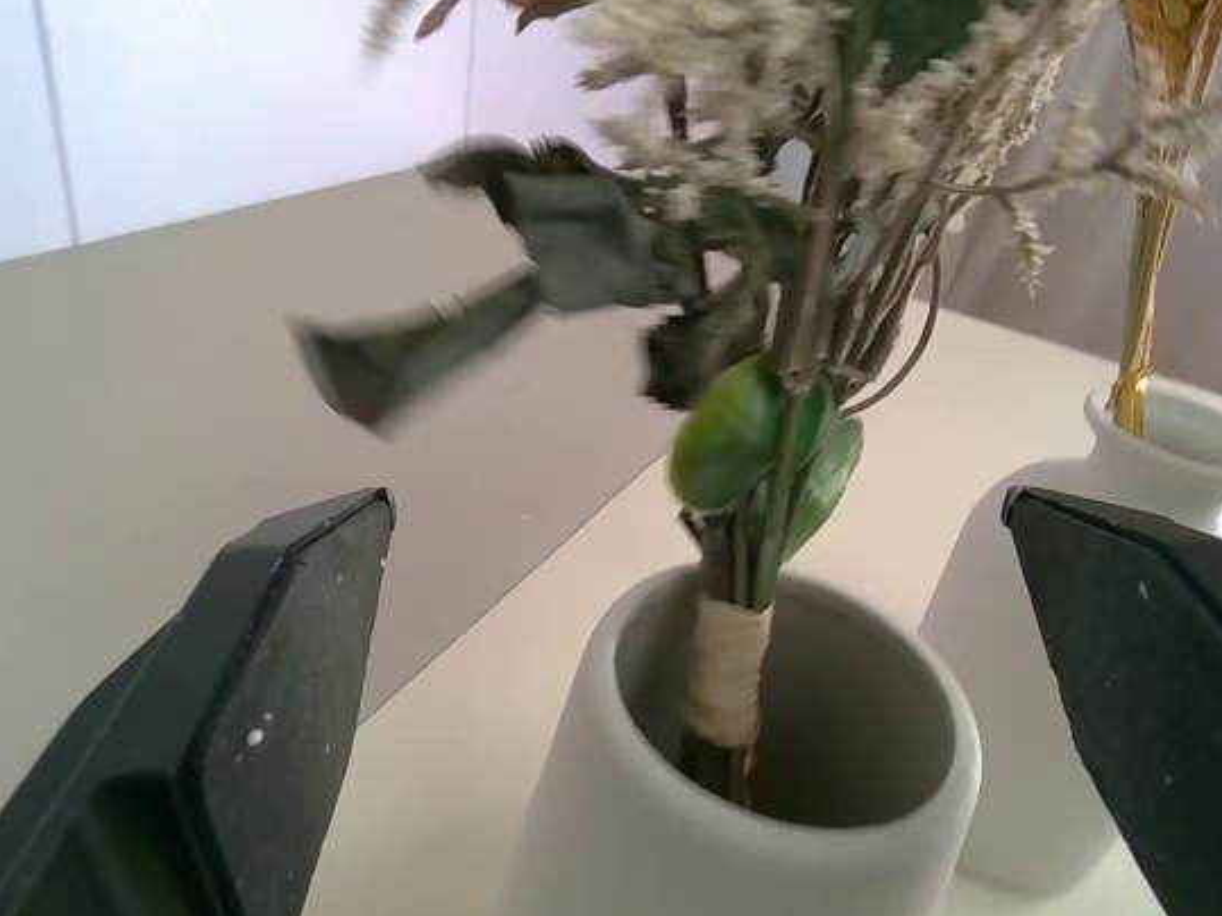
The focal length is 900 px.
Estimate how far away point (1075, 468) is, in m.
0.23
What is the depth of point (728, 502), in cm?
12.8
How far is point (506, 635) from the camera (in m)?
0.34
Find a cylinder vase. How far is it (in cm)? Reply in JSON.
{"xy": [735, 817], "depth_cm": 11.4}
